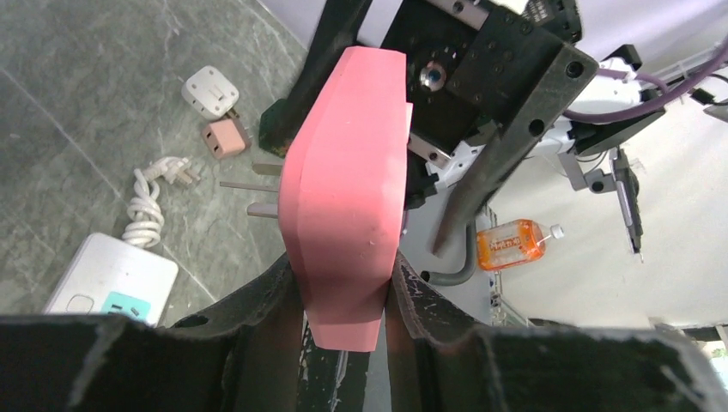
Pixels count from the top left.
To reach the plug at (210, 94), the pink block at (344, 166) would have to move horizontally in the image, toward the left.
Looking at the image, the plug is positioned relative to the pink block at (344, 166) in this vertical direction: up.
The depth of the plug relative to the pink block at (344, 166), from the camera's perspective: farther.
